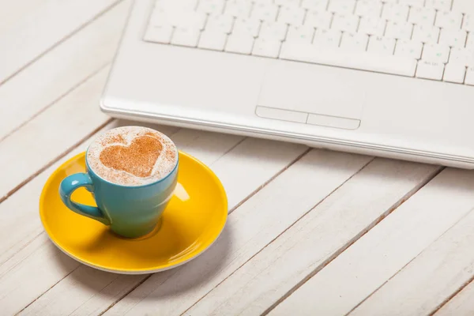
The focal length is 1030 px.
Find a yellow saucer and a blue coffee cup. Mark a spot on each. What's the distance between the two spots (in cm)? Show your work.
Yellow saucer: at (152, 248), depth: about 68.6 cm
Blue coffee cup: at (121, 201), depth: about 64.9 cm
Offset across the image: about 3.6 cm
Depth offset = 68.6 - 64.9 = 3.7 cm
Distance = sqrt(offset across the image^2 + depth offset^2) = sqrt(3.6^2 + 3.7^2) = 5.2 cm
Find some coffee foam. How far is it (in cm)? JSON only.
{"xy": [131, 161], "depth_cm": 65.0}
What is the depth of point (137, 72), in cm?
76.1
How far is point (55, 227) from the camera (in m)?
0.681
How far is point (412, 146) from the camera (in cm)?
72.9
